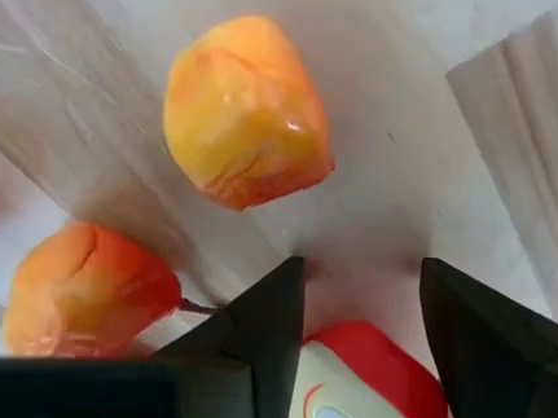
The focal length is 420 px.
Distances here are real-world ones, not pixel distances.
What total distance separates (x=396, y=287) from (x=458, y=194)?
0.102 feet

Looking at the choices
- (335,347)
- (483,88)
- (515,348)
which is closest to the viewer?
(515,348)

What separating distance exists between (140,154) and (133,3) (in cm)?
3.1

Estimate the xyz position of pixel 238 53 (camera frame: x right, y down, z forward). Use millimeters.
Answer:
(-7, -26, 72)

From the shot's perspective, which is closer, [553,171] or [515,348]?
[515,348]

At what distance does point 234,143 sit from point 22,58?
48 mm

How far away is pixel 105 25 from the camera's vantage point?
83 mm

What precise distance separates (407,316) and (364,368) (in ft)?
0.086

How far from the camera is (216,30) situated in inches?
2.98

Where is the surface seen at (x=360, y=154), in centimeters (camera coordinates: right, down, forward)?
(1.8, -1.2, 9.3)

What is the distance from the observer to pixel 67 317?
0.088 metres

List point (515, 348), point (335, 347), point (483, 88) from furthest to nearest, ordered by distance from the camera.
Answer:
point (335, 347), point (483, 88), point (515, 348)

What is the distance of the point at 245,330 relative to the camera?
67 mm

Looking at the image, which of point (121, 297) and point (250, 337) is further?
point (121, 297)

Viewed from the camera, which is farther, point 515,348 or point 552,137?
point 552,137

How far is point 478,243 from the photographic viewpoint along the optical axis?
0.341ft

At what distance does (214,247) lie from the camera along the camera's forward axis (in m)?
0.108

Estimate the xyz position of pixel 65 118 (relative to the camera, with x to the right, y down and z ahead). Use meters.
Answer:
(-0.044, -0.019, 0.092)

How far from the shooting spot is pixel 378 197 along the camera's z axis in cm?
9.9

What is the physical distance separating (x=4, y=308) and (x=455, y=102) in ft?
0.414

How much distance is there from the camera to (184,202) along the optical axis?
0.333 ft

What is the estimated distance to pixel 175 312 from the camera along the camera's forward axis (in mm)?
119

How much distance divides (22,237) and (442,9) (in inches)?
4.25
